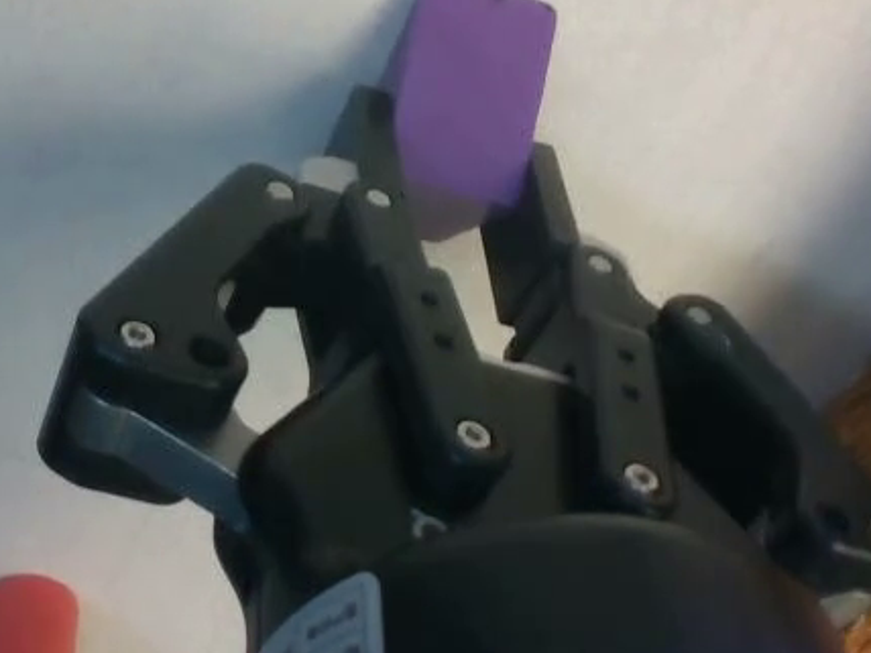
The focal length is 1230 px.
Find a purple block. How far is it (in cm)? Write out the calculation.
Pixel: (469, 64)
Edge pixels: (395, 96), (534, 124)
Span in pixels = sqrt((534 - 395)^2 + (124 - 96)^2) = 142 px
Real span ≈ 2.9 cm
Depth = focal length * real span / span in pixels = 1230 * 2.9 / 142 = 25.1 cm
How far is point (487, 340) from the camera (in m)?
0.304
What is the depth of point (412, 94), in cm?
24.6
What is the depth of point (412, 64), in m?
0.248
